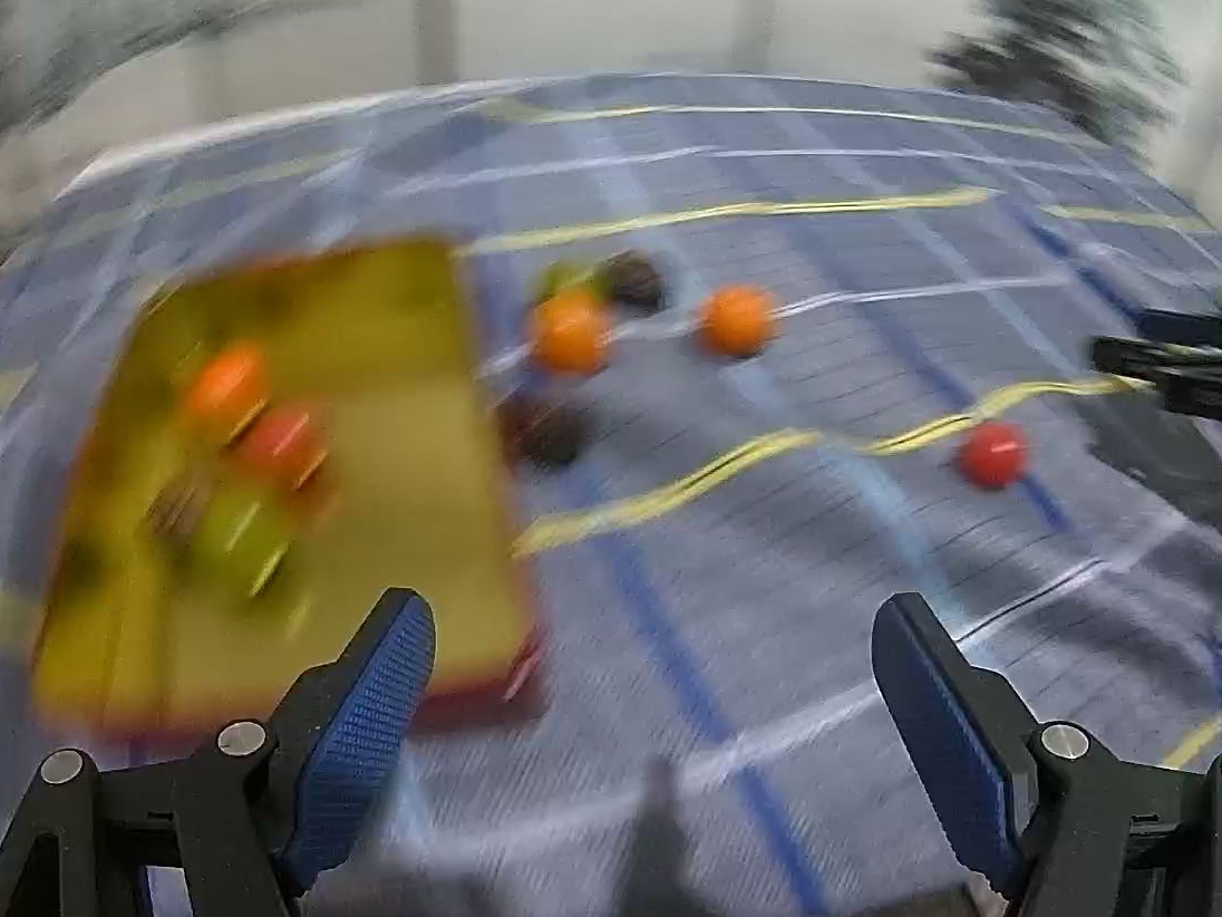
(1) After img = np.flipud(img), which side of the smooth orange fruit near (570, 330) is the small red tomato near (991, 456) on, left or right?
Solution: right
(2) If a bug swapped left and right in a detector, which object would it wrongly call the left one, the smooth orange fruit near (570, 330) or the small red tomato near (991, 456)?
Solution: the small red tomato
